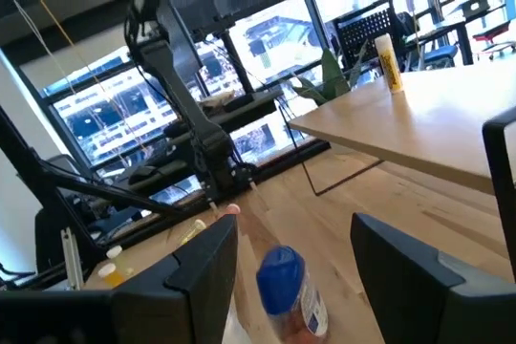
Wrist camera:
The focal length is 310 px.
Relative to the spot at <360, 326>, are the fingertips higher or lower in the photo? higher
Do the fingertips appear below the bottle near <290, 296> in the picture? no
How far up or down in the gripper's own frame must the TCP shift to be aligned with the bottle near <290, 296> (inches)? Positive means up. -5.2
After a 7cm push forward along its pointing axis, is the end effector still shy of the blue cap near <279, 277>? yes
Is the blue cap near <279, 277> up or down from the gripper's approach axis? down
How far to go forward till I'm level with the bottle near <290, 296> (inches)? 4.3
